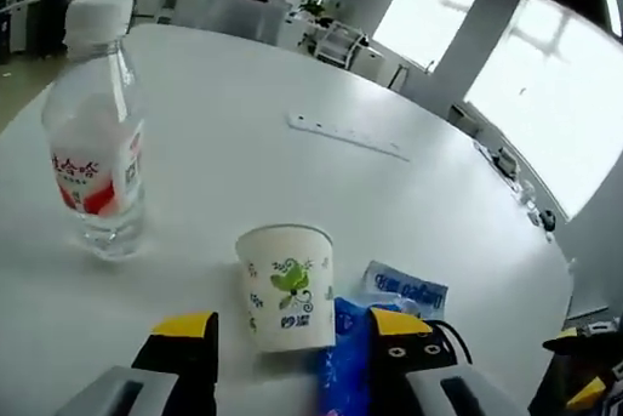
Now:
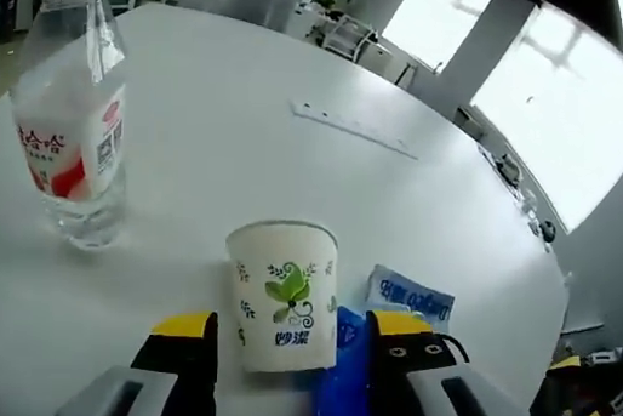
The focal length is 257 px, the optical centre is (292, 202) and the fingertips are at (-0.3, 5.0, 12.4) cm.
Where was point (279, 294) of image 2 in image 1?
[282, 285]
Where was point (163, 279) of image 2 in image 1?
[180, 280]
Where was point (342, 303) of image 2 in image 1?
[340, 295]
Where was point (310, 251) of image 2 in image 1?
[308, 249]
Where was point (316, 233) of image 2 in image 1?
[313, 234]
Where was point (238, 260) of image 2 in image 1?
[247, 260]
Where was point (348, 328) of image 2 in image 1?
[346, 316]
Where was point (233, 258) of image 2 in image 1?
[242, 259]
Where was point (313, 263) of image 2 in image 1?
[310, 259]
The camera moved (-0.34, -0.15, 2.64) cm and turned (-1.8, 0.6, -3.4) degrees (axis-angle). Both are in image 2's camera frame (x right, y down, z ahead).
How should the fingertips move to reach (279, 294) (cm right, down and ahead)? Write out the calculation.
Same point in image 1: (282, 285)
Lens distortion: small
With the camera's turn undone = (282, 285) rotated by (1.8, -0.6, 3.4) degrees = (275, 275)
Shift in y = 275 - 294 = -19 px
Pixels from centre = 275 - 202 = 73 px
Depth = (focal length * move down - pixels from centre * move ahead) / shift = (257 * (-0.15) - 73 * 2.64) / (-19) = (-38.55 - 192.72) / (-19) = -231.27 / (-19) = 12.2 cm
Right of the camera: about -0.7 cm
Down from the camera: about 4.6 cm
Offset = (right, down, depth) - fingertips = (-0.7, 4.6, 12.2) - (-0.3, 5.0, 12.4) = (-0.4, -0.4, -0.2) cm
If I closed now, would that point be between the fingertips? yes
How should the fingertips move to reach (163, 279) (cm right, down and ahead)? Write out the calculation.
Same point in image 1: (180, 280)
Lens distortion: too large to triangulate
Depth: about 14.8 cm
Right of the camera: about -8.5 cm
Down from the camera: about 5.1 cm
Offset = (right, down, depth) - fingertips = (-8.5, 5.1, 14.8) - (-0.3, 5.0, 12.4) = (-8.2, 0.1, 2.4) cm
If I closed now, would that point be between the fingertips? no
